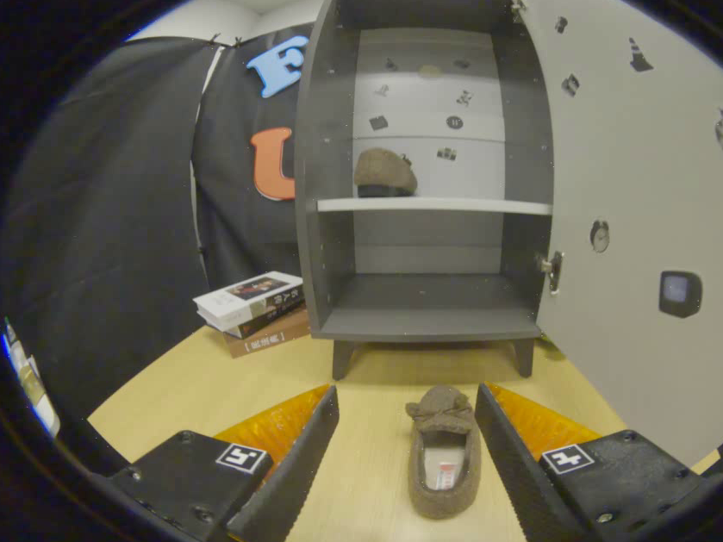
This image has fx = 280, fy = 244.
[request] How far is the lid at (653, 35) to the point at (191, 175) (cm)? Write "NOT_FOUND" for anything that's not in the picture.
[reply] NOT_FOUND
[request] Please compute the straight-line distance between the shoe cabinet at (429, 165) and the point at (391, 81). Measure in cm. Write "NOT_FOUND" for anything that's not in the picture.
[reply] 28.7 centimetres
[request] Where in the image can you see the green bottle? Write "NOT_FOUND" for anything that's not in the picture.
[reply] NOT_FOUND
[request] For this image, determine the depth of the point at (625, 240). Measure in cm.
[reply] 16.9 centimetres
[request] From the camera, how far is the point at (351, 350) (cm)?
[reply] 45.2 centimetres
